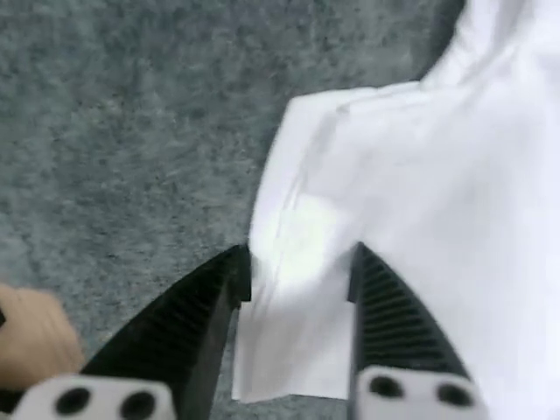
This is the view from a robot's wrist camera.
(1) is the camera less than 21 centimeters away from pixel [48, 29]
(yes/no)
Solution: yes
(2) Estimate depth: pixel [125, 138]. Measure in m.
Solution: 0.107 meters
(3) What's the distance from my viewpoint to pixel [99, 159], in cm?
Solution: 11.0 centimeters
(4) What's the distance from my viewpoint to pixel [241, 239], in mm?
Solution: 121 millimeters
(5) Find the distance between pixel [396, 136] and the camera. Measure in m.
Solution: 0.104 meters
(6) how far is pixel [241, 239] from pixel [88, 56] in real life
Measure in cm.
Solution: 6.3 centimeters
